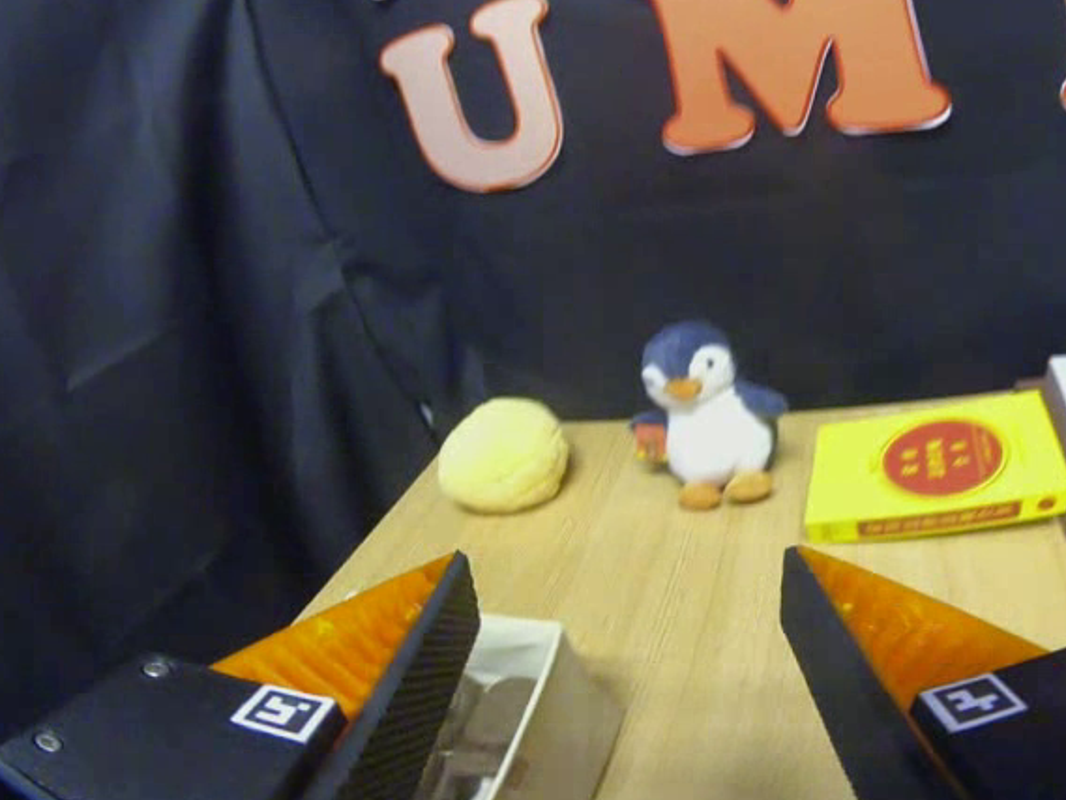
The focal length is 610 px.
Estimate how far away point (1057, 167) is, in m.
0.593
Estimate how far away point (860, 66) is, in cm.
64.6
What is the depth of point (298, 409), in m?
1.058
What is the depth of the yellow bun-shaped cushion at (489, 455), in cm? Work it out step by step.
Actual size ≈ 15.9 cm
Edge pixels: (439, 455), (568, 455)
Size in the image = 568 - 439 = 129 px
Depth = focal length * actual size / size in the image = 610 * 15.9 / 129 = 75.2 cm
